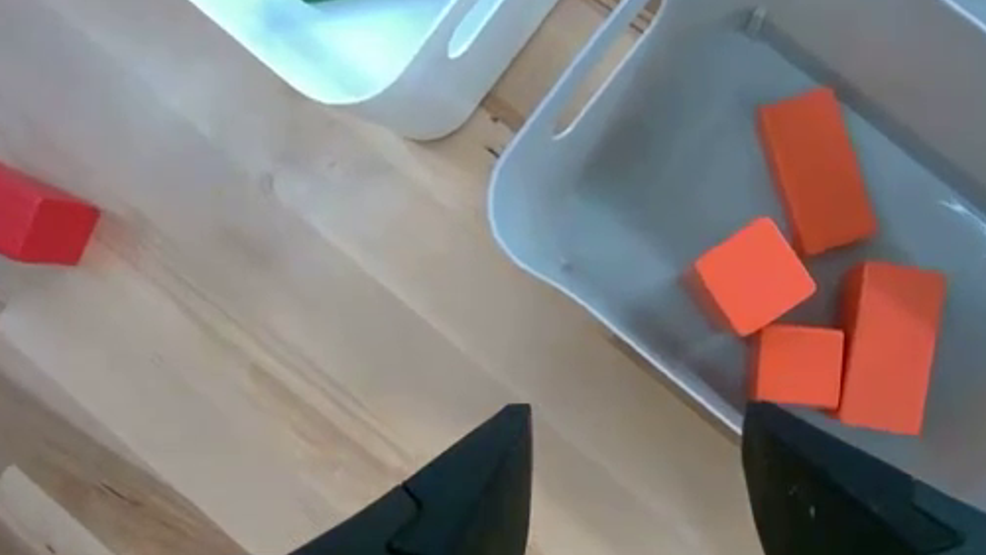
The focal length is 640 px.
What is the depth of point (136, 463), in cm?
29.2
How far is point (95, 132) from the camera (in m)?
0.293
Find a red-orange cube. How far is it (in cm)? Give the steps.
Location: (798, 353)
Endpoints: (750, 361), (842, 369)
Span in the image = sqrt((842 - 750)^2 + (369 - 361)^2) = 92 px
Physical span: about 3.3 cm
Depth = focal length * physical span / span in the image = 640 * 3.3 / 92 = 23.0 cm
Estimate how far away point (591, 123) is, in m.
0.234
